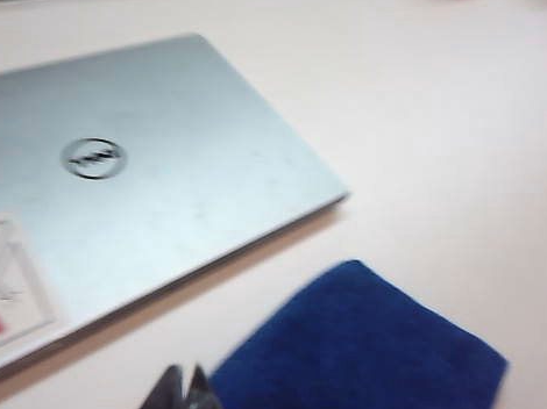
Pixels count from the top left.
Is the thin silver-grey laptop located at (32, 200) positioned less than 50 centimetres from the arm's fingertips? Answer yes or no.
Yes.
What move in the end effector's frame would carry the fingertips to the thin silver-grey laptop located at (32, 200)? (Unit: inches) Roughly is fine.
Left: 5 inches, down: 4 inches, forward: 9 inches.
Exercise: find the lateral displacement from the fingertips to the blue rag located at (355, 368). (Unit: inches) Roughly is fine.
Right: 3 inches.
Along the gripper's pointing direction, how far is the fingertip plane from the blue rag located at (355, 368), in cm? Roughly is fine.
16 centimetres.
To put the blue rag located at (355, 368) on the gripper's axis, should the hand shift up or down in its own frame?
Down.
